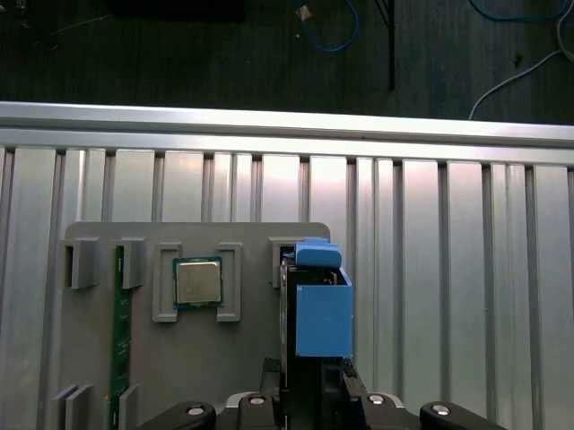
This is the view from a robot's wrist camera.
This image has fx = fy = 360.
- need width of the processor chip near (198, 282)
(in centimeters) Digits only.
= 3.5
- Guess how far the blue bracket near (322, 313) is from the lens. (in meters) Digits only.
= 0.121
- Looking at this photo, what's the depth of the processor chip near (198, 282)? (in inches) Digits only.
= 10.3
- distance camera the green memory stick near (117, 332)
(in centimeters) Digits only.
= 24.7
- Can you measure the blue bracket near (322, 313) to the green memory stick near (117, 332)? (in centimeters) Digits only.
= 18.8
